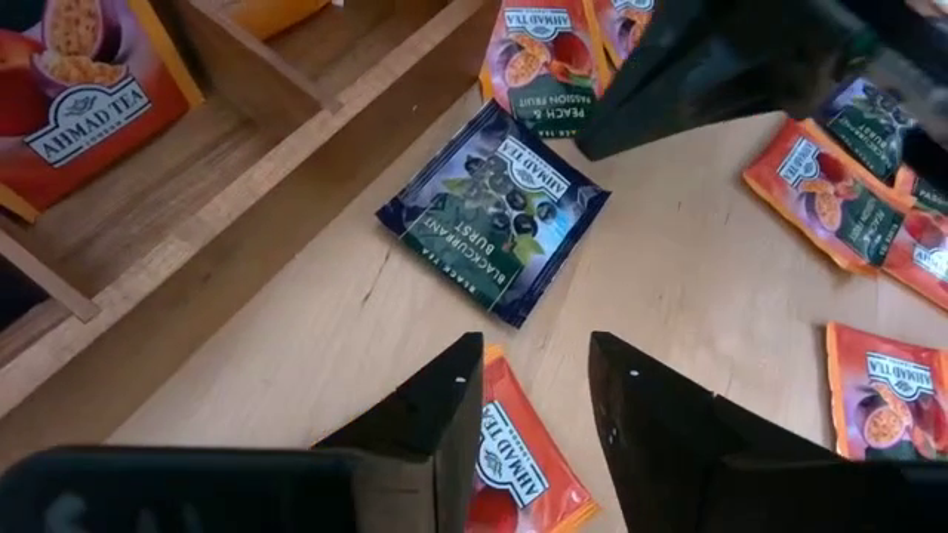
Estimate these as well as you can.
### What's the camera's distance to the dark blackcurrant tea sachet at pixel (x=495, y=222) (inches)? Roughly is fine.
7in

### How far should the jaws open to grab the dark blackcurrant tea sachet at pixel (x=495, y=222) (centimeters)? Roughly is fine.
6cm

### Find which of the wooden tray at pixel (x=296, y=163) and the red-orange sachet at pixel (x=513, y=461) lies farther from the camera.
the red-orange sachet

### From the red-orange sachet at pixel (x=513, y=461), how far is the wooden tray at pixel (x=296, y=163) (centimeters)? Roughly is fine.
11cm

